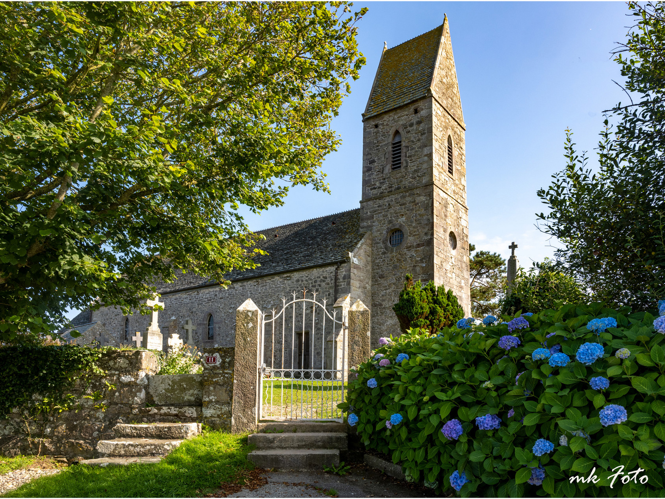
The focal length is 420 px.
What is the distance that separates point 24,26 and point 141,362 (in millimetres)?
5417

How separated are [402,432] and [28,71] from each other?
6905 millimetres

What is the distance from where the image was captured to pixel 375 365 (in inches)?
247

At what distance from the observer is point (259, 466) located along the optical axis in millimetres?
5819

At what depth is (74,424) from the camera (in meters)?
7.18

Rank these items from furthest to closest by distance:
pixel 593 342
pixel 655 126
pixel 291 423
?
pixel 291 423, pixel 655 126, pixel 593 342

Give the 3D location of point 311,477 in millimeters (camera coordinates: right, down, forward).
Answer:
(-270, 2959, 5492)

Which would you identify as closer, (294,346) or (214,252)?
(214,252)

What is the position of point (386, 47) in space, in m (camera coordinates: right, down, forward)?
(2.74, -10.21, 21.25)

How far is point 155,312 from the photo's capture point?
36.0ft

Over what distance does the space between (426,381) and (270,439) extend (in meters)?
2.85

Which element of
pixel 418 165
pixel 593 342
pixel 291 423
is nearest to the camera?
pixel 593 342

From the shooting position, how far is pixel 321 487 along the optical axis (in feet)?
16.6

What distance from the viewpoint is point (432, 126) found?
17.0 metres

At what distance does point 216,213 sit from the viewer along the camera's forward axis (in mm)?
9159

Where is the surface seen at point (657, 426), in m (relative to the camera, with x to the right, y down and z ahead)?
(2.12, 1.15, 2.68)

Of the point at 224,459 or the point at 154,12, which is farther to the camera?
the point at 154,12

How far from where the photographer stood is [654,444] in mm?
2630

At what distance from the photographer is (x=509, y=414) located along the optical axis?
3.56m

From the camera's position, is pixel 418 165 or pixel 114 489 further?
pixel 418 165

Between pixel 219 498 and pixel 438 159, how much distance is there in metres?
15.1

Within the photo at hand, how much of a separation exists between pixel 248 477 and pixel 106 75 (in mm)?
7355

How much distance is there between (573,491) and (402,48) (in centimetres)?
2109
